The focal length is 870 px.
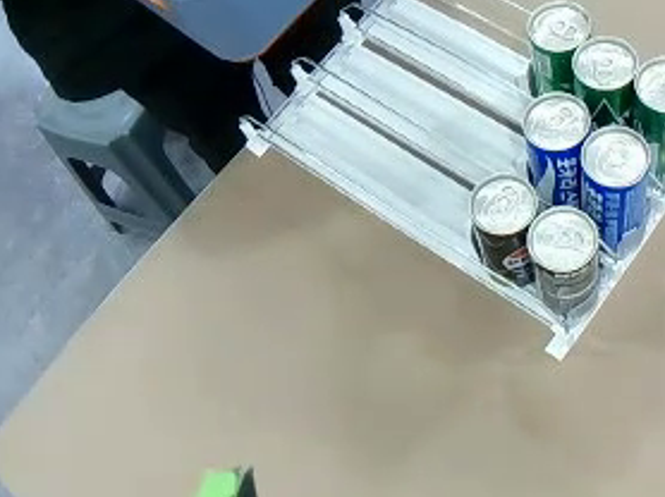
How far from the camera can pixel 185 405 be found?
0.775m

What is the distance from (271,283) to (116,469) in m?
0.229

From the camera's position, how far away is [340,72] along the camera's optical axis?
86.2 centimetres

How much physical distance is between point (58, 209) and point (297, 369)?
1460 millimetres

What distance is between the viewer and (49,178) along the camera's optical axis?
2099mm

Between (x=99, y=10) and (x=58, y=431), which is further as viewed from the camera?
(x=99, y=10)

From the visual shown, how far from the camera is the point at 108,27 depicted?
89.4 cm

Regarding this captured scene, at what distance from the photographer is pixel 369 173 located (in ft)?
2.651

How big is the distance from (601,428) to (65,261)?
5.166 ft

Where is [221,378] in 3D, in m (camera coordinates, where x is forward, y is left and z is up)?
(0.776, 0.103, -0.118)

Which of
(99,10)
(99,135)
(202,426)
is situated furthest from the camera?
(99,135)

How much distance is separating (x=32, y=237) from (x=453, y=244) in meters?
1.540

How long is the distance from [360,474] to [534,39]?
1.270 feet

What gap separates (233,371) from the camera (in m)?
0.775

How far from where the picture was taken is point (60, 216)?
204.2 cm

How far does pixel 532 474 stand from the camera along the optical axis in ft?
2.189

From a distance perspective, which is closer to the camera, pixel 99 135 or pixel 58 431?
pixel 58 431

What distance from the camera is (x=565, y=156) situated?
61.7 cm

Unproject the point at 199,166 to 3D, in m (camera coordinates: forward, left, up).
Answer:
(1.971, 0.310, 0.187)

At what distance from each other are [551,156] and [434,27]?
28.7 cm

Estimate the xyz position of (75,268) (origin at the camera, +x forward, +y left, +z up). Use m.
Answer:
(1.968, 0.607, -0.050)

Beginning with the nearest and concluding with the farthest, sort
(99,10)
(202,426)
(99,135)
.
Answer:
(202,426) → (99,10) → (99,135)
